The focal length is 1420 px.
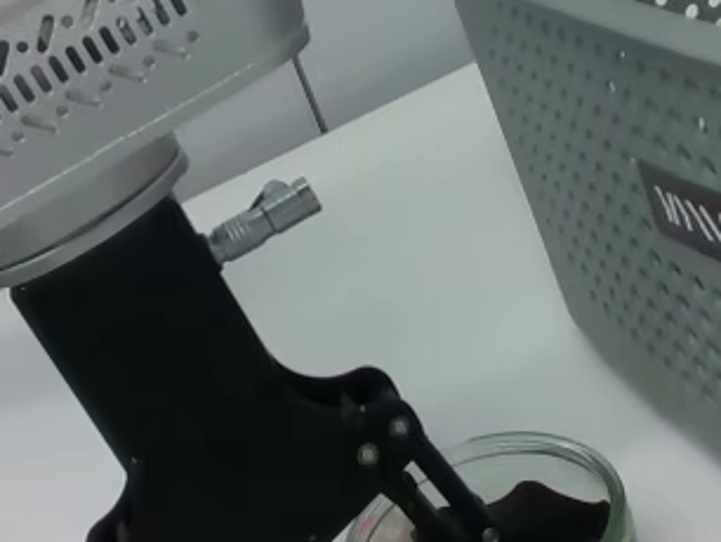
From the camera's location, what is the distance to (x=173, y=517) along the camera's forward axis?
0.327m

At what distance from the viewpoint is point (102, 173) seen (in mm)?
280

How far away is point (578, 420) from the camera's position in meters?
0.469

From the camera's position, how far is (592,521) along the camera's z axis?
37.2 centimetres

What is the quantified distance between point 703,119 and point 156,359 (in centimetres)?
13.3

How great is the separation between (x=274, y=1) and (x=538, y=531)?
0.555ft

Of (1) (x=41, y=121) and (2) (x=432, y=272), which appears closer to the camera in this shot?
(1) (x=41, y=121)

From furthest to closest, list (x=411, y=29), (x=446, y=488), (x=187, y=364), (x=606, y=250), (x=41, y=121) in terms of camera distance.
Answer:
(x=411, y=29)
(x=606, y=250)
(x=446, y=488)
(x=187, y=364)
(x=41, y=121)

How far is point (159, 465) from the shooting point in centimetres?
32.1

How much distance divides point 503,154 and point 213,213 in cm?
15.3

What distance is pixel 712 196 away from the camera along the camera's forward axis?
33.4cm

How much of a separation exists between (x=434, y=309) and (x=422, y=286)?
0.020 metres

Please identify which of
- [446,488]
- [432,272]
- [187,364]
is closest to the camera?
[187,364]

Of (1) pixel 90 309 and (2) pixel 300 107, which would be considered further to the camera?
(2) pixel 300 107

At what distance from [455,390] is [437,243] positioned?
110mm

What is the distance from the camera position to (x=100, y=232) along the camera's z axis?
0.291m

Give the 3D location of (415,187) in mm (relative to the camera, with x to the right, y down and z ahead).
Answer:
(26, -39, 657)

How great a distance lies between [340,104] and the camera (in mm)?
795

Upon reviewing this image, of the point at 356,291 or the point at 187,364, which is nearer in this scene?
the point at 187,364

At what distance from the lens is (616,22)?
32.2 cm

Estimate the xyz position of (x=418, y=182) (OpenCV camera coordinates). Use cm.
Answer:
(2.7, -4.1, 66.1)

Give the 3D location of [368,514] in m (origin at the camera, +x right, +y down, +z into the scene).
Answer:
(0.002, 0.067, 0.392)

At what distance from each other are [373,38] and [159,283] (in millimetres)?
502
